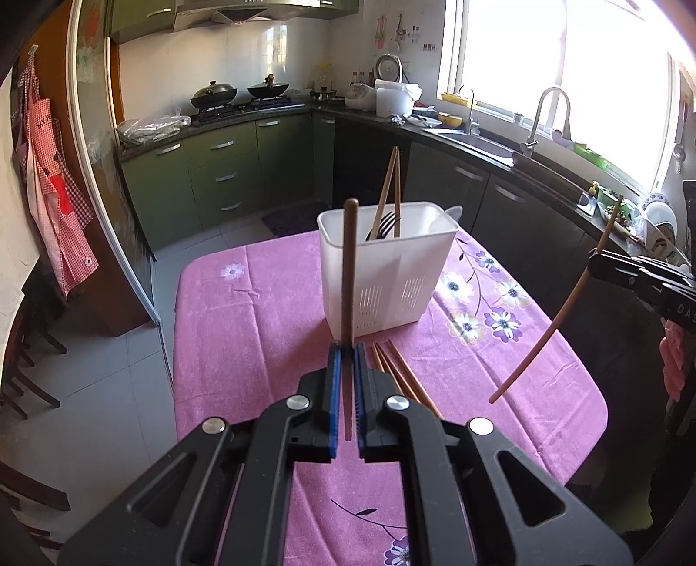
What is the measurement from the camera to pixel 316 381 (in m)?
0.094

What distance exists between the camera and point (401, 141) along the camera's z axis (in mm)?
1085

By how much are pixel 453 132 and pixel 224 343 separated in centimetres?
135.9

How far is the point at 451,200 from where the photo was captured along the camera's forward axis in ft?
3.340

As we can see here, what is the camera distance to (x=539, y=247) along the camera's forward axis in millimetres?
753

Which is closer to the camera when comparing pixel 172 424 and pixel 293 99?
pixel 172 424

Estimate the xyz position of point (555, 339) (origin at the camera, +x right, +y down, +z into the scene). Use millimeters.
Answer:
(362, 92, 350)

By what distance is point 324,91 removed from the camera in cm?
168.7

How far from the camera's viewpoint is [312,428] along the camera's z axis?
73mm

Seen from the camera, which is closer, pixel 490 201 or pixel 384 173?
pixel 490 201

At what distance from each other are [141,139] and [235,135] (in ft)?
1.994

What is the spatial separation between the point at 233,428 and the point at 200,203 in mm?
1805

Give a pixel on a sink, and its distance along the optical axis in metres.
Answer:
(483, 142), 1.104 metres

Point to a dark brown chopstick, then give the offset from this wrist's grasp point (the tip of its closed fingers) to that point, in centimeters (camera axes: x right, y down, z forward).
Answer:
(349, 270), offset (0.2, -4.1, -2.0)

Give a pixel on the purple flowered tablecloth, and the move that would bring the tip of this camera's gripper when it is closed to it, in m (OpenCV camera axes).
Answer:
(244, 331), offset (-0.140, 0.029, 0.221)

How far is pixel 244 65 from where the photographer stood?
1.421 metres

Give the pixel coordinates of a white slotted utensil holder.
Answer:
[383,270]

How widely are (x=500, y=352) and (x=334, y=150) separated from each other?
1.559 m

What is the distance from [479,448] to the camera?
0.189 feet

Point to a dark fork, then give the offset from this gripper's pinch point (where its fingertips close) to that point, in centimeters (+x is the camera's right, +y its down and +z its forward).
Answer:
(385,227), offset (4.5, -10.0, 15.9)

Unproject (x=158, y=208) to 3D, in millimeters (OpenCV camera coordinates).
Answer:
(-1177, -488, 1337)

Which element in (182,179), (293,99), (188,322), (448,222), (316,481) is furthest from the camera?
(293,99)
